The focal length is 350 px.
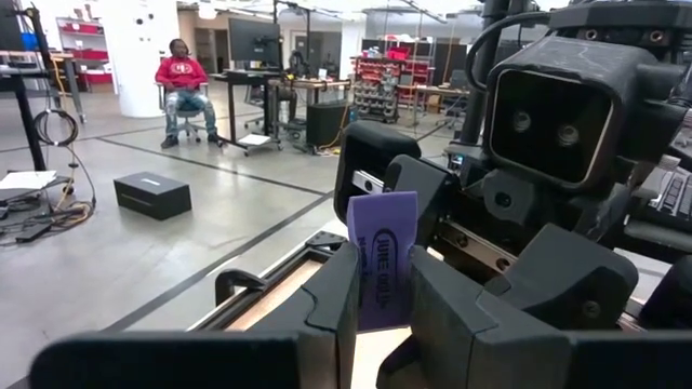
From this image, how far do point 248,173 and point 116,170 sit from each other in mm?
1267

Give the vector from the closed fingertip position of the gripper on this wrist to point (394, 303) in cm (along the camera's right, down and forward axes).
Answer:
(0.4, 1.4, 0.0)

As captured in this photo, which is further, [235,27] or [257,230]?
[235,27]

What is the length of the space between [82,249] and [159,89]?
280.9 cm

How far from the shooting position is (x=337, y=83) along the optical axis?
4561mm

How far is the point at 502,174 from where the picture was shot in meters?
0.15

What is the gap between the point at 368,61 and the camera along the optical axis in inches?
201.78

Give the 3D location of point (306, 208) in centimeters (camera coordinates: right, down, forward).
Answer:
(-34.9, 8.7, 289.1)

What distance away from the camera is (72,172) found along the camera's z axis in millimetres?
3180

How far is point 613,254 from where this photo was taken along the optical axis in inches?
4.20

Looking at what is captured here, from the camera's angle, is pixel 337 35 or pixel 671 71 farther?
pixel 337 35

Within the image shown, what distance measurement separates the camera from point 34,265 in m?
1.98

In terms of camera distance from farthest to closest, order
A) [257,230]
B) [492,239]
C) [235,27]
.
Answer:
[235,27] → [257,230] → [492,239]

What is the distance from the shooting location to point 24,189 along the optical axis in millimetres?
2452

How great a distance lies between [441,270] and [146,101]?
19.260ft

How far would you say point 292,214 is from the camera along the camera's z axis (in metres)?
2.77

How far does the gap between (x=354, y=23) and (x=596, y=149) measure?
5.70 meters

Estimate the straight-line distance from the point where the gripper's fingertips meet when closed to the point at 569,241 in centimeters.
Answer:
6.2

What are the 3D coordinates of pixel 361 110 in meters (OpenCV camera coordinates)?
(0.192, -1.311, 5.301)

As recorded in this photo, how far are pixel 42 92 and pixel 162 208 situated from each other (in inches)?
55.94

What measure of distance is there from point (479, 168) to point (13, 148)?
15.662 ft

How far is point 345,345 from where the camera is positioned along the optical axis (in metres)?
0.07

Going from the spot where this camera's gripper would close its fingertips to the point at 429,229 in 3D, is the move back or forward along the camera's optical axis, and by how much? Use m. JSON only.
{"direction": "forward", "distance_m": 0.049}

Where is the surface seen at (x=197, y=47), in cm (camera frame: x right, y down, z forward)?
(-224.8, -223.2, 515.5)

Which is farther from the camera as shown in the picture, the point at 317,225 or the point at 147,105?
the point at 147,105

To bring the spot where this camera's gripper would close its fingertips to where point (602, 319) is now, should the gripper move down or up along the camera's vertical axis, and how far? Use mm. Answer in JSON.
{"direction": "down", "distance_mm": 19}

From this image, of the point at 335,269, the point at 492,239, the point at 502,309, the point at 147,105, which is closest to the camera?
the point at 502,309
